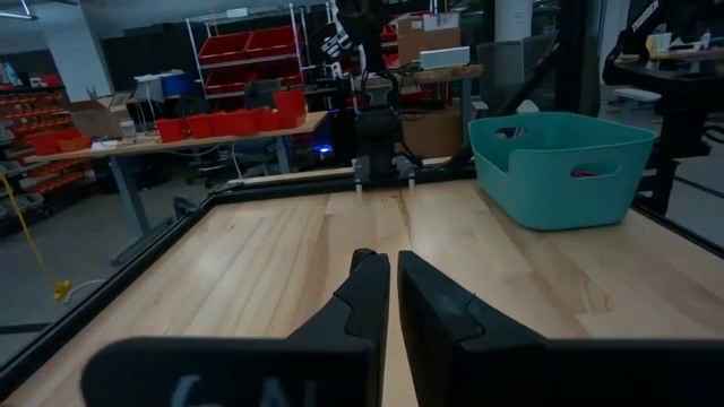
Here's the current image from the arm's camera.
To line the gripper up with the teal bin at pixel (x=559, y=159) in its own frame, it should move 0.232 m to the right and 0.045 m down.
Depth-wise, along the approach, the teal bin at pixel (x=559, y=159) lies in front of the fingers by 0.353 m.
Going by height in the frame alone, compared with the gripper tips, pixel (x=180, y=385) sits lower.
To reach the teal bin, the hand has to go right.
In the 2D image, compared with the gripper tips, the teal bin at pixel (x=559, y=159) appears higher.
